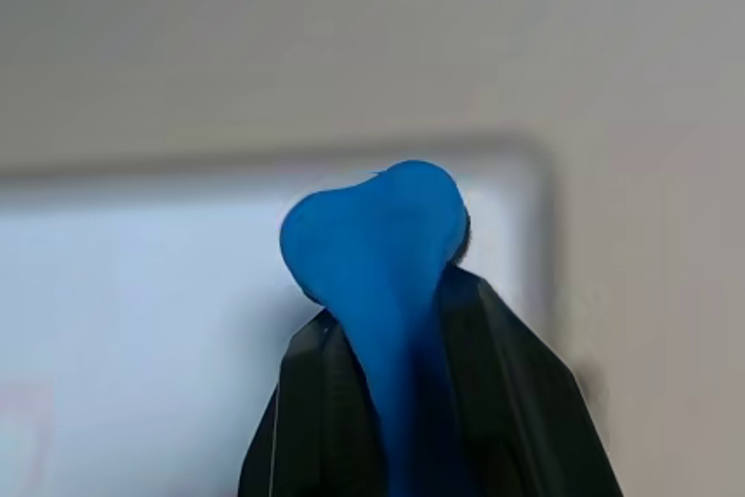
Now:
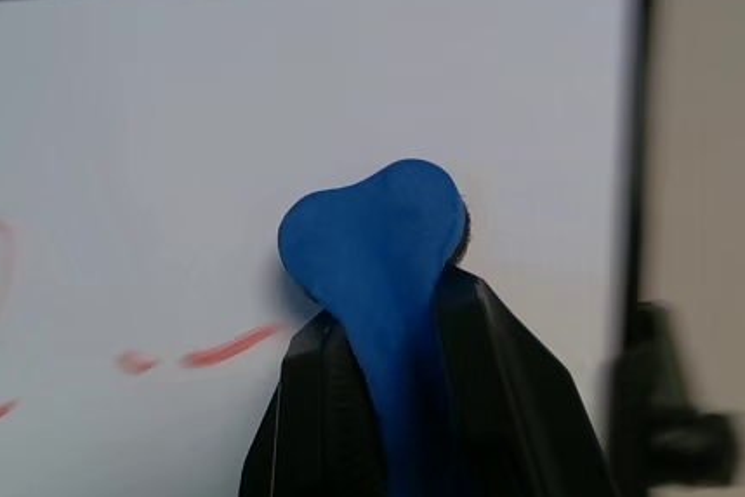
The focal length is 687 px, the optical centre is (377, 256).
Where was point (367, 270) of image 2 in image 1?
moved
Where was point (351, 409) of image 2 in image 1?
on the gripper
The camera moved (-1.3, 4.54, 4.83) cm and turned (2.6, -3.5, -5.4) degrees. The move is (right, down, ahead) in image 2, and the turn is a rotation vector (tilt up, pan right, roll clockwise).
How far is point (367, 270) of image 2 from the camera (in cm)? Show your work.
In image 1: it moved, so can't triangulate
Depth by eye ≈ 12.2 cm
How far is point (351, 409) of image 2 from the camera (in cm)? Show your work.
In image 1: it moves with the camera, so can't triangulate
Depth by eye ≈ 10.3 cm
